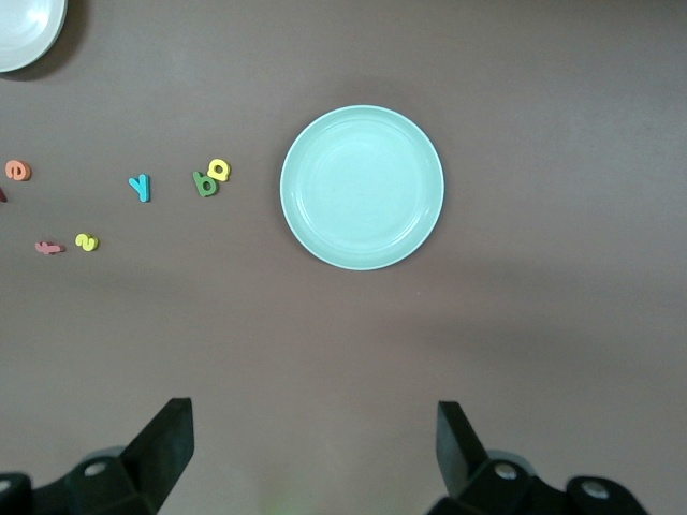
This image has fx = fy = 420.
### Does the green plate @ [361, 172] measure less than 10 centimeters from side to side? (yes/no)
No

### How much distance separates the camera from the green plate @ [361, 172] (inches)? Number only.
20.2

